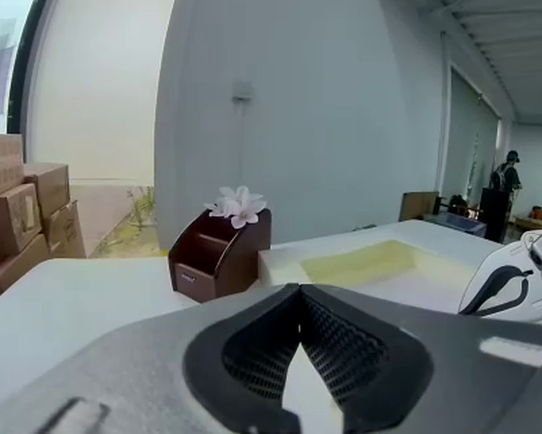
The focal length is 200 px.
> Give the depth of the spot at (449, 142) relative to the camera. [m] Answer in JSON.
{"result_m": 1.747}
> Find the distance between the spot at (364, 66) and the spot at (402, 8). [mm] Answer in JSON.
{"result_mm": 813}
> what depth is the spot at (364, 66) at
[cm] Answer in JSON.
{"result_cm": 96.8}
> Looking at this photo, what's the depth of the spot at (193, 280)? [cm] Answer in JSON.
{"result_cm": 28.8}
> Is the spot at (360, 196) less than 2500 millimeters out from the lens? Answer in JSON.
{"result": true}
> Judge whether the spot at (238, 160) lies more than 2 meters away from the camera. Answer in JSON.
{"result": false}
